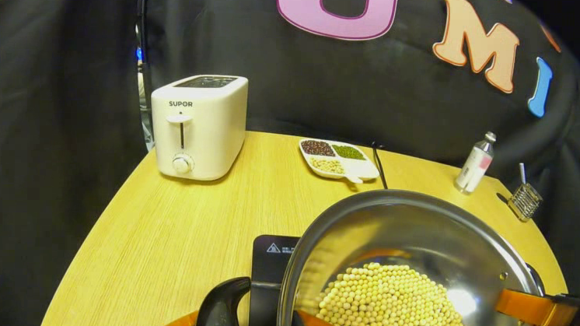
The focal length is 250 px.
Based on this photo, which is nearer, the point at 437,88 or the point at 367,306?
the point at 367,306

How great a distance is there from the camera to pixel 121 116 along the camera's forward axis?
0.442 m

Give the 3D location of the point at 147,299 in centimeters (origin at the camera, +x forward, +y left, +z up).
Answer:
(17.7, 13.7, -14.6)

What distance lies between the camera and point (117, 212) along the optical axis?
281 millimetres

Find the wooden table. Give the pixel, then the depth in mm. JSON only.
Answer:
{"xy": [158, 253], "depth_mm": 236}

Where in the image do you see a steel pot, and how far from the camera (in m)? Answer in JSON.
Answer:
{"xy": [414, 237], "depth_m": 0.210}

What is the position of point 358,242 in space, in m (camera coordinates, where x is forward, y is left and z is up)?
(0.195, -0.060, -0.073)

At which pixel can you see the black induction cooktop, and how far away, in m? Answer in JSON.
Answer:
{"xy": [268, 268], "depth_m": 0.199}

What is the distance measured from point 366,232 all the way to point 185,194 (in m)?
0.269

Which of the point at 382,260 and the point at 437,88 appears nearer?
the point at 382,260

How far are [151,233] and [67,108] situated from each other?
27.2 centimetres

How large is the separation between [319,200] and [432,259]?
0.202 metres

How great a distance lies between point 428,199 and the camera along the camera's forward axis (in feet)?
0.668

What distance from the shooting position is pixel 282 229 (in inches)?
12.04

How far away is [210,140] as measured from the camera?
0.347 m

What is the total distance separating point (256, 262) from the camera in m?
0.203

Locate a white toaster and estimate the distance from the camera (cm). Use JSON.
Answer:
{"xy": [198, 127], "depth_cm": 33.2}

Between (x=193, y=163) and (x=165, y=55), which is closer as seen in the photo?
(x=193, y=163)

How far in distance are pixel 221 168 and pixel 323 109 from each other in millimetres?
351

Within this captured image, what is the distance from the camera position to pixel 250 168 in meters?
0.436

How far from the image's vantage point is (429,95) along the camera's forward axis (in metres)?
0.563
